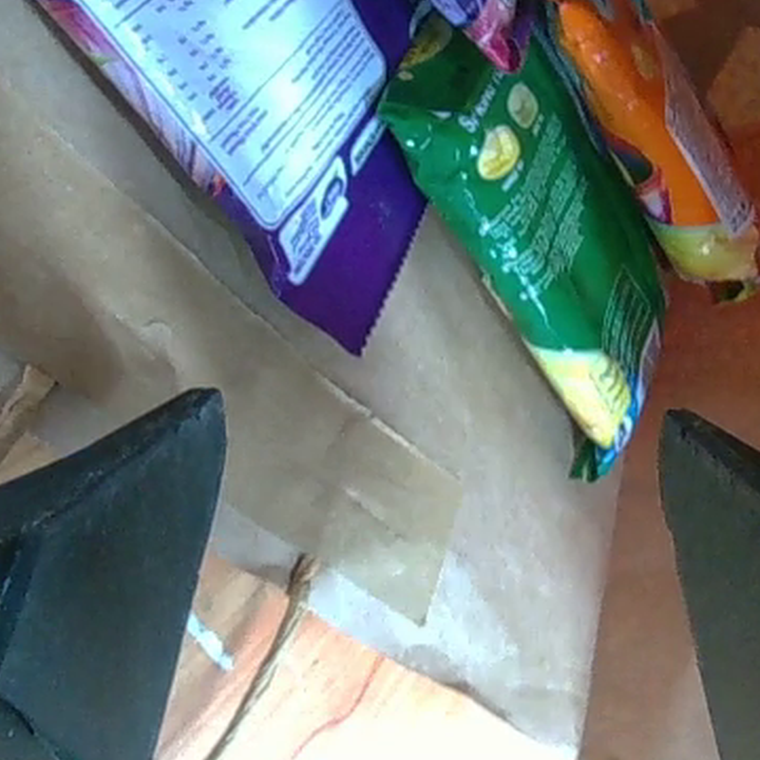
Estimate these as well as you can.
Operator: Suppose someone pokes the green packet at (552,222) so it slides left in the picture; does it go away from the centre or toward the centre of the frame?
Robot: toward the centre
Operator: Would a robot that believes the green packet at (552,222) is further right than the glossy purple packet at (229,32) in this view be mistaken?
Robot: no
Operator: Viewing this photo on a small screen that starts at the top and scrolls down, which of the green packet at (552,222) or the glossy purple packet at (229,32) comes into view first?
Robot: the glossy purple packet
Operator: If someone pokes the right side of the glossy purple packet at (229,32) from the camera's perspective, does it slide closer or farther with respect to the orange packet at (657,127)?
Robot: farther
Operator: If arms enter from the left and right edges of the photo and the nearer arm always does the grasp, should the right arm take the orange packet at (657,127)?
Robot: yes
